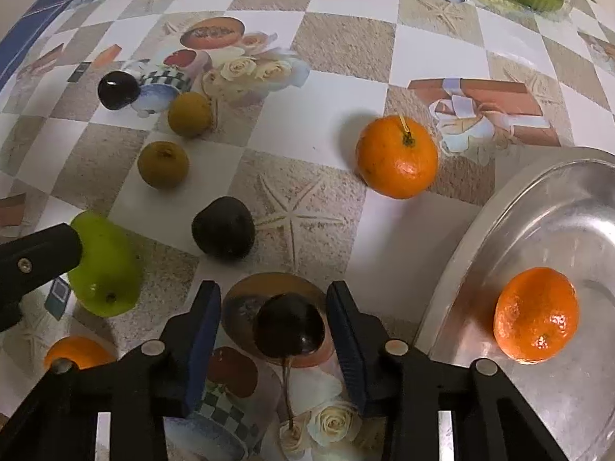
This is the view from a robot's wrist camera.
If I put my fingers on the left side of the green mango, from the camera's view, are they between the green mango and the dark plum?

No

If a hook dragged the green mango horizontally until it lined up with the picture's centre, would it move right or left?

Right

